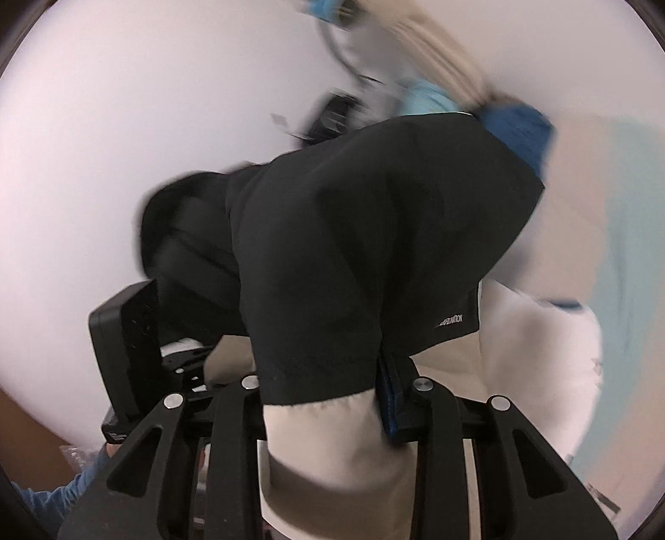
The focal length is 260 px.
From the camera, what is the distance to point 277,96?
60.4cm

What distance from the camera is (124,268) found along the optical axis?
557mm

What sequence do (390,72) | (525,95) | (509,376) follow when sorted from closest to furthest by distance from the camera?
1. (509,376)
2. (525,95)
3. (390,72)

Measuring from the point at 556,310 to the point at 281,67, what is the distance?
2.749ft

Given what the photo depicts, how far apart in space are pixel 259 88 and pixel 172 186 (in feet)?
1.168

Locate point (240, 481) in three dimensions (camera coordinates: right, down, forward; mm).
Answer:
(-21, 48, 42)

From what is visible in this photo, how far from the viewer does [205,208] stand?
1.575 ft

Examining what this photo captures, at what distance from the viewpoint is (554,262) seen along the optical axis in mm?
363

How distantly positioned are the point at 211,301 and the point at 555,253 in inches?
26.97

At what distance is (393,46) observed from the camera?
0.541 m

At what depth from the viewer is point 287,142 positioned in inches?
25.81

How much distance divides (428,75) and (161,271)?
77.5cm

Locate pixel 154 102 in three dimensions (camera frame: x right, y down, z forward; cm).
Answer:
(-47.6, -44.0, 46.7)

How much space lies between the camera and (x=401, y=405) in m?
0.073

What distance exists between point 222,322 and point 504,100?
0.926 meters

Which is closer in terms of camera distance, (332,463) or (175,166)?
(332,463)

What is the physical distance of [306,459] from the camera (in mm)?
65

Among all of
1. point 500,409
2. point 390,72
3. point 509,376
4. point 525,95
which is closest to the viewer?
point 500,409

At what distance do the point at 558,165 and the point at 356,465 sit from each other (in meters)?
0.685

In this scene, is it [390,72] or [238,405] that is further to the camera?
[390,72]

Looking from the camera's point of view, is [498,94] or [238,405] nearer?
[238,405]

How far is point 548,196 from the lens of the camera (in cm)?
41.4

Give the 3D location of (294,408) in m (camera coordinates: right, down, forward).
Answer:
(-0.012, 0.042, 0.071)
